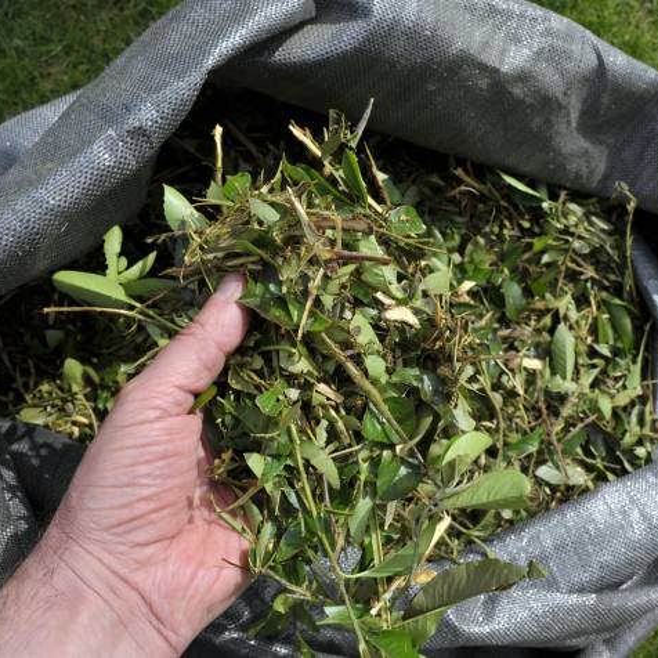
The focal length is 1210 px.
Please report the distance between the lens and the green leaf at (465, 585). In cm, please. Approximately 48.4 cm.
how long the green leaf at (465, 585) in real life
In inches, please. Approximately 2.0 in.
